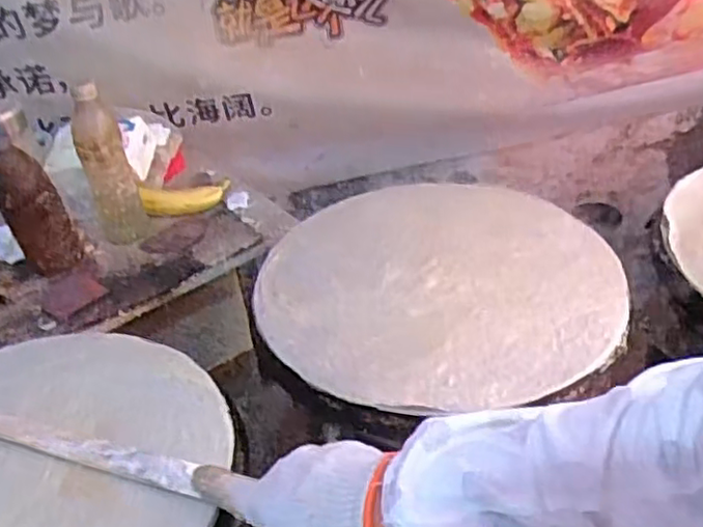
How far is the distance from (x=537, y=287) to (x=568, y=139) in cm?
74.7

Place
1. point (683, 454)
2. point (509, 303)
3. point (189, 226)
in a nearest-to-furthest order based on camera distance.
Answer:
point (683, 454)
point (509, 303)
point (189, 226)

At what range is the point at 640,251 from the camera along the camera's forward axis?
1615 millimetres

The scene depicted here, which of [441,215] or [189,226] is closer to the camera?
[441,215]

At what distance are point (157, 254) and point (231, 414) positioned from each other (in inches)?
16.36

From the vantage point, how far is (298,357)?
0.697 m

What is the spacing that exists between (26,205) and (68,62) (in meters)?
0.399

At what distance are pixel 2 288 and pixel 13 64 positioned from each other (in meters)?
0.469

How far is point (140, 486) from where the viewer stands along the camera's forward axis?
57.8 cm

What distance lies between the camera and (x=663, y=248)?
0.816 m

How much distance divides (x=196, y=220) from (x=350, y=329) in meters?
0.445

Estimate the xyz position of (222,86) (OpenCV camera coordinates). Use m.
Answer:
(-0.227, -0.311, 1.246)

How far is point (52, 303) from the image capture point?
934 mm

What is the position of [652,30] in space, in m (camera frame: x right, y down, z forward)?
(0.556, -0.430, 1.305)

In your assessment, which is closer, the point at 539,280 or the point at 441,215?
the point at 539,280

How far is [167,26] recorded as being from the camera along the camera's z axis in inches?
46.38

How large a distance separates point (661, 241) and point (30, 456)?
0.703 metres

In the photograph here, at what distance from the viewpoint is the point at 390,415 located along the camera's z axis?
24.96 inches

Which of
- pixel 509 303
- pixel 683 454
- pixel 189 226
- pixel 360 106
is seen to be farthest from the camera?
pixel 360 106

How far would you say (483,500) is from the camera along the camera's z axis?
40.3 cm

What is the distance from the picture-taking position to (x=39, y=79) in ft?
4.061

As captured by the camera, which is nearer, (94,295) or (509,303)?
(509,303)

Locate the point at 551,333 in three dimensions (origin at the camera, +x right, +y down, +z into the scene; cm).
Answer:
(19.4, 6.8, 68.8)
